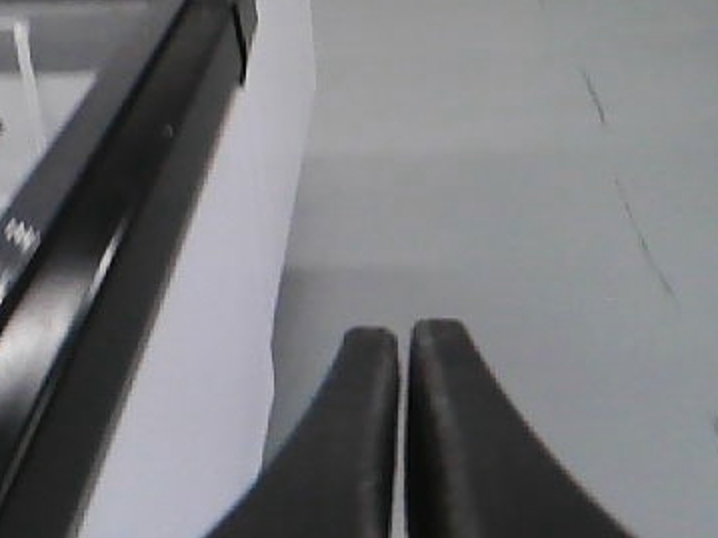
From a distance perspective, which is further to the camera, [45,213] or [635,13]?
[635,13]

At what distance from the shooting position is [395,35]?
2946mm

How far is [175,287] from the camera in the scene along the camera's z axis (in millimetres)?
690

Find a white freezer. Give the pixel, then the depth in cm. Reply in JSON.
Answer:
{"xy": [217, 287], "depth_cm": 85.8}

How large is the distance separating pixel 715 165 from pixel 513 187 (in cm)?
47.5

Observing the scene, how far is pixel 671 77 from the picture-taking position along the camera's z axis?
2.604m

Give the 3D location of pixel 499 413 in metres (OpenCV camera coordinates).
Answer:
(0.013, 0.013, 0.095)

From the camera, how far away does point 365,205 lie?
2.127 m

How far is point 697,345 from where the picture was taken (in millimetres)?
1695

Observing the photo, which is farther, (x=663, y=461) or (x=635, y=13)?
(x=635, y=13)

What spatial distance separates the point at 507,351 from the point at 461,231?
390 mm

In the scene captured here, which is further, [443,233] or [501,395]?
[443,233]

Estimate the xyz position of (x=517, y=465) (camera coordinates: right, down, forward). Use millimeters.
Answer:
(13, 17, 86)

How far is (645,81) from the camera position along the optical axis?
2599 millimetres

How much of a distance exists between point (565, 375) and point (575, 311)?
0.175 m

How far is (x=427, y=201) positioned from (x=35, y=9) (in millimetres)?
1337

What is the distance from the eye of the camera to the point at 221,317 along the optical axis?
2.884 ft

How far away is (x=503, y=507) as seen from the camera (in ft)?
0.262
